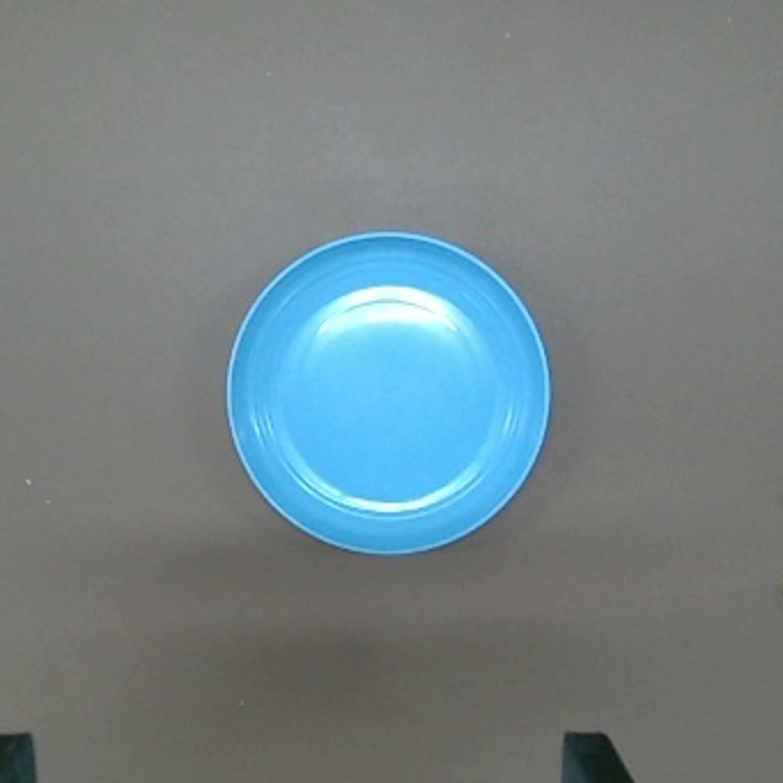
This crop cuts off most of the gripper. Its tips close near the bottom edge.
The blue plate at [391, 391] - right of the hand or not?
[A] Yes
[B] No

[A]

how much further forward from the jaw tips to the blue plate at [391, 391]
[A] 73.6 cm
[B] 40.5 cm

[B]

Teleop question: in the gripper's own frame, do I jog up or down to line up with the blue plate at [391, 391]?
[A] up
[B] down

[A]

